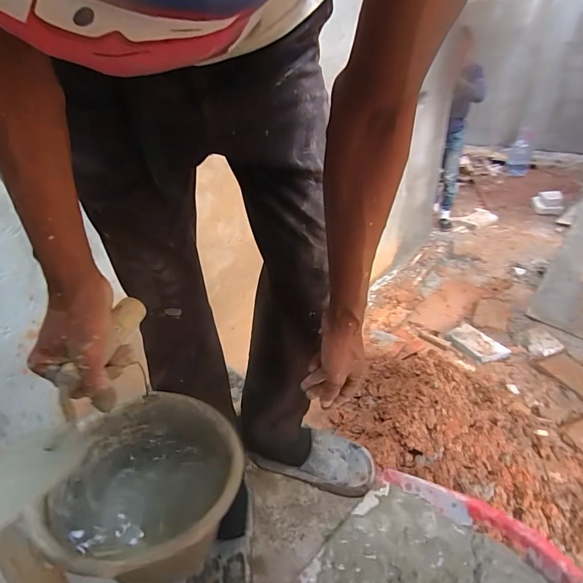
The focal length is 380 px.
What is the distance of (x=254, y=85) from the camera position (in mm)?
501

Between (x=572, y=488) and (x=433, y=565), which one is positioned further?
(x=572, y=488)

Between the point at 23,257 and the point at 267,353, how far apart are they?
1.046 meters

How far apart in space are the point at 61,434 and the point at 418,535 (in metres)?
0.653

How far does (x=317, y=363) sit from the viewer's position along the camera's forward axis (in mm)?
616

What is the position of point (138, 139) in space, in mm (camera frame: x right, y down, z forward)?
(-199, -196, 477)

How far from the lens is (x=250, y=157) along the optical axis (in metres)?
0.525

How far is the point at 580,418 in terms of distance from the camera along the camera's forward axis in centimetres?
220.4

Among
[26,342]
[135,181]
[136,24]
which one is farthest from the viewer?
[26,342]

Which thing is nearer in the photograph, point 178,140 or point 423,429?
point 178,140

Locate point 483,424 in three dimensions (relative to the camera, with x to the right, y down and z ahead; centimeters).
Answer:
(95.9, 66.6, 194.7)

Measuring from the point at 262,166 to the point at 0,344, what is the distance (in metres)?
1.357

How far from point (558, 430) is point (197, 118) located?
8.355ft

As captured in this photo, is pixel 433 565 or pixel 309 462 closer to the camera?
pixel 433 565

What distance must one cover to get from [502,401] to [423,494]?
1803 millimetres

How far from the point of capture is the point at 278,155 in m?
0.531

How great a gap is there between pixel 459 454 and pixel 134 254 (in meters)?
1.807

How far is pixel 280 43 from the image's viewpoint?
1.629 ft

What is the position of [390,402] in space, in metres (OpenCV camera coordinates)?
(0.505, 0.572, 1.972)

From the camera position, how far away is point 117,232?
0.504m

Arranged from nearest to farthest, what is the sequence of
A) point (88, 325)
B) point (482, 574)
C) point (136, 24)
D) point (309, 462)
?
point (136, 24), point (88, 325), point (482, 574), point (309, 462)

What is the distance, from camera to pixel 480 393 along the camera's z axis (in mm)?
2339

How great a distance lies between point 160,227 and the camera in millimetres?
531
